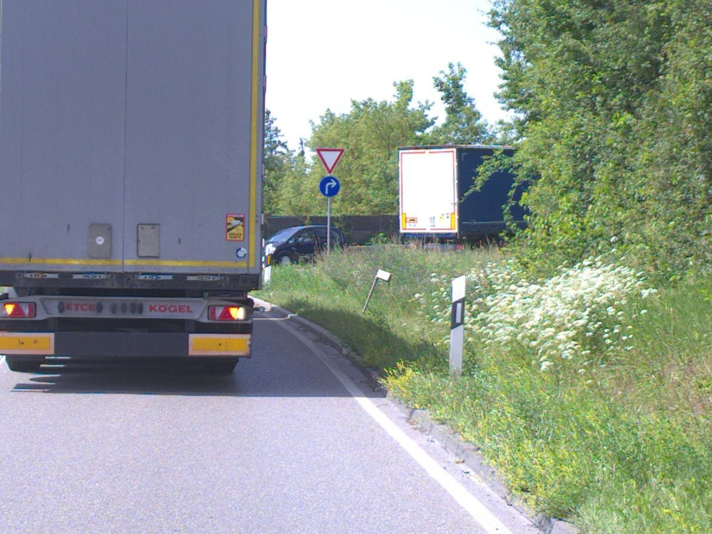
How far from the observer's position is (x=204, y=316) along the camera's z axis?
61.4ft

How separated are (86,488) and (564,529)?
3.25 meters

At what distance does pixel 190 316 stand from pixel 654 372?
4.71m

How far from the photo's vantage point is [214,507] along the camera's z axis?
11405 mm

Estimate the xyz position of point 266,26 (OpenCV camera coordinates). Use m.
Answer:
(-0.79, -2.10, 18.07)

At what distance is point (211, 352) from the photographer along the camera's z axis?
18609mm

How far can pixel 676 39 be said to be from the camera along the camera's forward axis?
95.1ft

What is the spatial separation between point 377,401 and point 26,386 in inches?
135

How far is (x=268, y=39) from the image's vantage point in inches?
713

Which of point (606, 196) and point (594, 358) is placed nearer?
point (594, 358)

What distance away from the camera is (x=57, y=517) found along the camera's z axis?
35.9ft

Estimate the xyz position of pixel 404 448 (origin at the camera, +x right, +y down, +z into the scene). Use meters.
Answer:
(0.35, 1.30, 14.77)

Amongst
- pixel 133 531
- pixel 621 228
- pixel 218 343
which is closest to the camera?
pixel 133 531

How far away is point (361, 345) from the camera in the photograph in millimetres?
24575

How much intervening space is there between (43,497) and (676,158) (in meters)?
16.2

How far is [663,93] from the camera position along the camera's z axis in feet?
98.1

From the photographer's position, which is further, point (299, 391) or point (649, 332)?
point (649, 332)

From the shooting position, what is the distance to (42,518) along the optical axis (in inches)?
430

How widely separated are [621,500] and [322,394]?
868 cm

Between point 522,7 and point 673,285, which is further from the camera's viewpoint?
point 522,7

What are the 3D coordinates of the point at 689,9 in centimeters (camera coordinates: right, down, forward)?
(435, -333, 2688)

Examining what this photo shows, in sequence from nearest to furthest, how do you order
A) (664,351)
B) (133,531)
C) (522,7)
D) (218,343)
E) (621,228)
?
(133,531), (218,343), (664,351), (621,228), (522,7)

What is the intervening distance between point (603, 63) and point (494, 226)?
3339 centimetres
